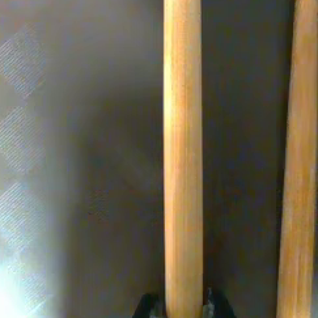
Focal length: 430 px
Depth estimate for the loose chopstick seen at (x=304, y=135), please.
Around 9.1 cm.
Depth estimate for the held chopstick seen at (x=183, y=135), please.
Around 8.8 cm.
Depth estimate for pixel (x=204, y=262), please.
Around 9.6 cm.
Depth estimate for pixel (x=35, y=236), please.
Around 9.9 cm.
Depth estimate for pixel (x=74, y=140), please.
Around 9.8 cm.
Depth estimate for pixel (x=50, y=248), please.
Around 9.9 cm.
